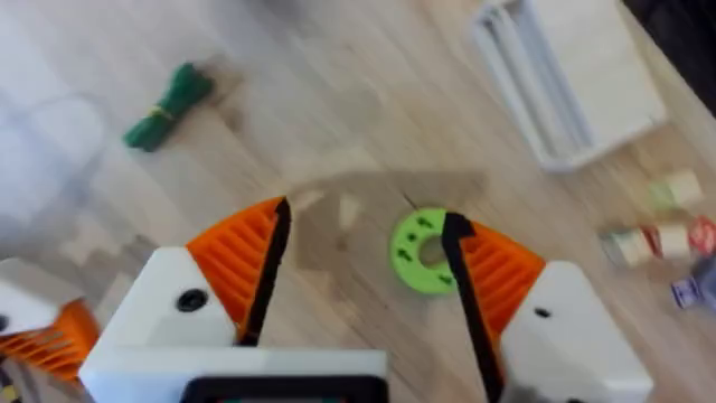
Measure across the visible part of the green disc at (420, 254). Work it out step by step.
Actual size ≈ 8.4 cm
Edges: (414, 212), (426, 294)
Size in the image = √((426 - 414)² + (294 - 212)²) = 83 px
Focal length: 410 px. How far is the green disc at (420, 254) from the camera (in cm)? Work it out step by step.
Depth = focal length × actual size / size in the image = 410 × 8.4 / 83 = 41.5 cm
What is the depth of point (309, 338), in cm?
42.8
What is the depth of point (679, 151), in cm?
45.1
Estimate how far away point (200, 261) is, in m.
0.160
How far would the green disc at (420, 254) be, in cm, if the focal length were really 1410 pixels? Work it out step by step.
Depth = focal length × actual size / size in the image = 1410 × 8.4 / 83 = 142.7 cm
